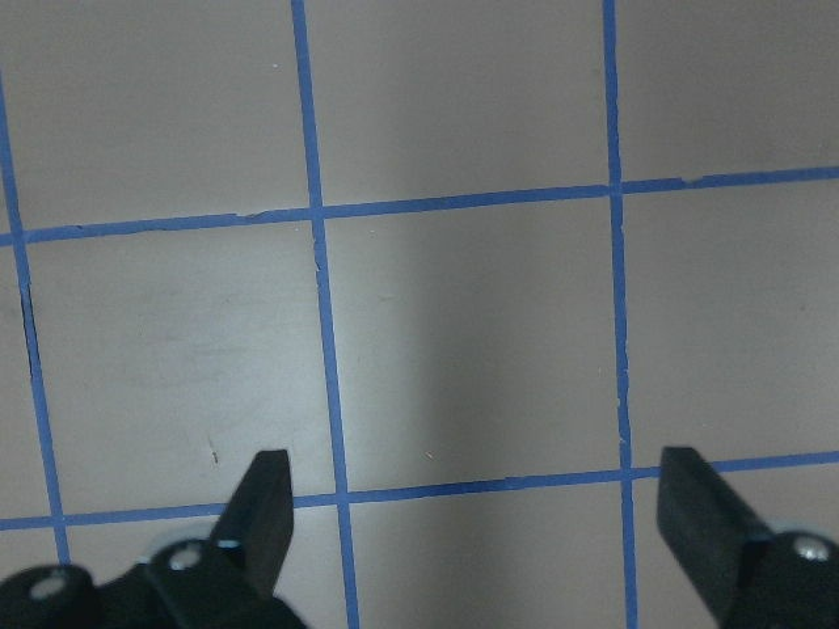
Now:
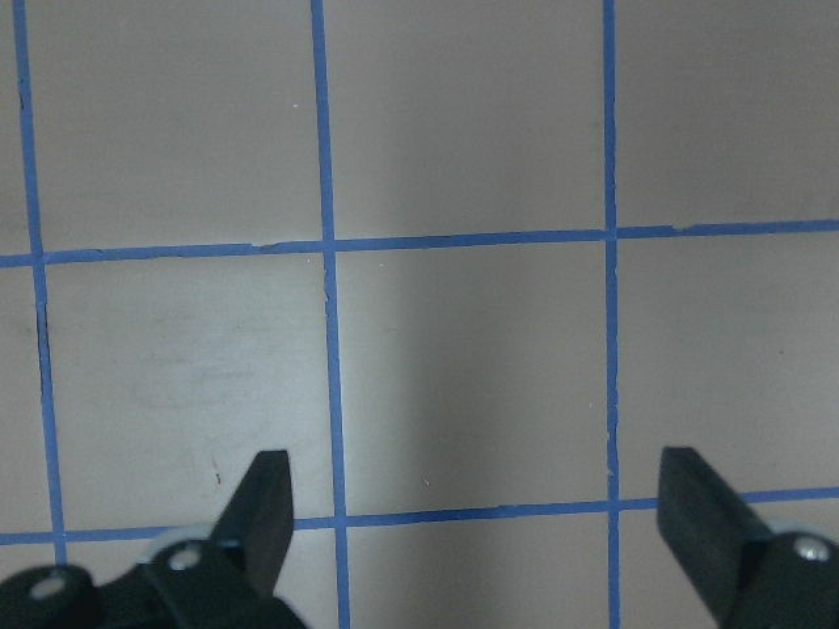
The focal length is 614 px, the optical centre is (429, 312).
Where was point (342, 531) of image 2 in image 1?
[345, 507]
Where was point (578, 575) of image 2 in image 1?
[591, 547]
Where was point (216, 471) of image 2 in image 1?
[213, 449]
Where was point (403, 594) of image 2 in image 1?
[409, 570]
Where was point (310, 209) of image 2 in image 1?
[296, 174]
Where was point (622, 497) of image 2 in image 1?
[634, 465]
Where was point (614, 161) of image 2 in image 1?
[617, 110]
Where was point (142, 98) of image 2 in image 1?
[115, 65]
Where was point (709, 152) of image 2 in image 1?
[720, 96]
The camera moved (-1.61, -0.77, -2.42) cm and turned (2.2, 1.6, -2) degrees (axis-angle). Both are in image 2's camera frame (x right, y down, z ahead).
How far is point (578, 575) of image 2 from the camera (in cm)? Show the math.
In image 1: (591, 547)
Lens distortion: small
Without the rotation = (591, 547) rotated by (-2.2, -1.6, 2) degrees = (566, 578)
Shift in x = 566 - 578 = -12 px
Pixels from centre = 566 - 429 = 137 px
Depth = (focal length * move right - pixels from centre * move ahead) / shift = (614 * (-1.61) - 137 * (-2.42)) / (-12) = (-988.54 - (-331.54)) / (-12) = -657 / (-12) = 54.8 cm
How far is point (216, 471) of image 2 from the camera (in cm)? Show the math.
In image 1: (213, 449)
Lens distortion: small
Without the rotation = (213, 449) rotated by (-2.2, -1.6, 2) degrees = (186, 467)
Shift in x = 186 - 216 = -30 px
Pixels from centre = 186 - 429 = -243 px
Depth = (focal length * move right - pixels from centre * move ahead) / shift = (614 * (-1.61) - (-243) * (-2.42)) / (-30) = (-988.54 - 588.06) / (-30) = -1576.6 / (-30) = 52.6 cm
